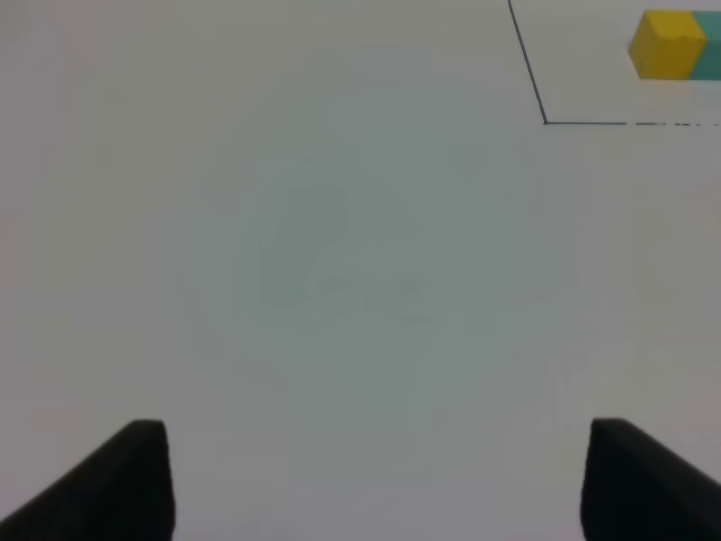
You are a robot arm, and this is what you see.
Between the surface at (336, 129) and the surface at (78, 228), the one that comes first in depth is the surface at (78, 228).
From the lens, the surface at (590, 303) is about 41.5 centimeters away.
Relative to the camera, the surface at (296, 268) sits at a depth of 41.6 centimeters.
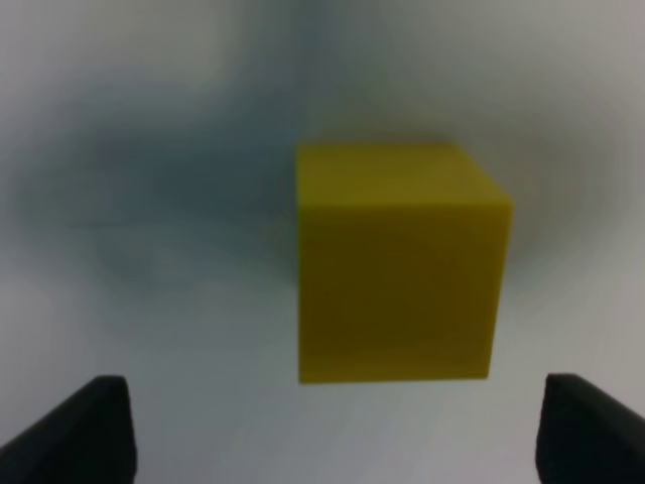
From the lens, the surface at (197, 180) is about 15.1 centimeters away.
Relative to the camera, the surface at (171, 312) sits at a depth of 16.3 centimeters.
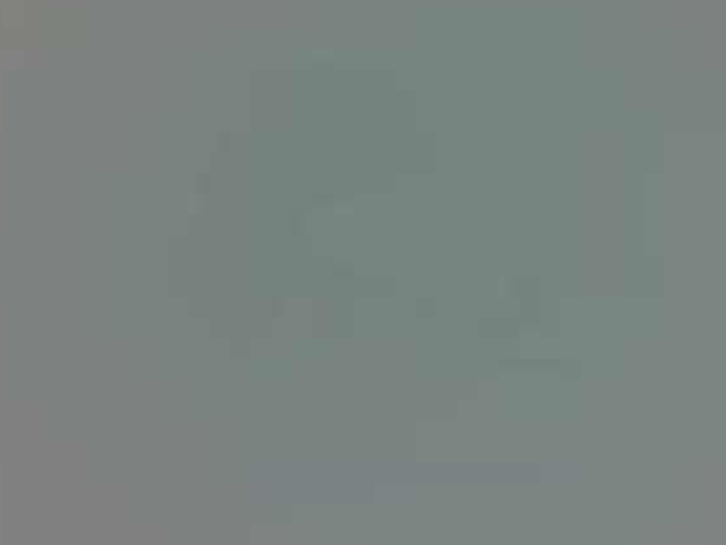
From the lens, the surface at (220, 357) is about 39.5 centimeters away.
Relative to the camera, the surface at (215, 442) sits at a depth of 37.9 centimeters.
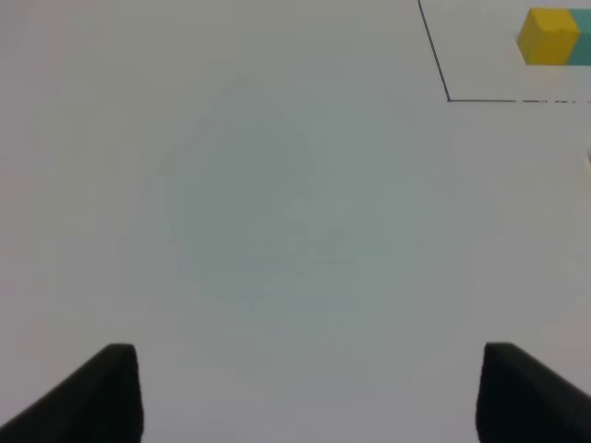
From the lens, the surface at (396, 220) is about 42.7 centimeters away.
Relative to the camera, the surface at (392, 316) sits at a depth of 37.3 centimeters.
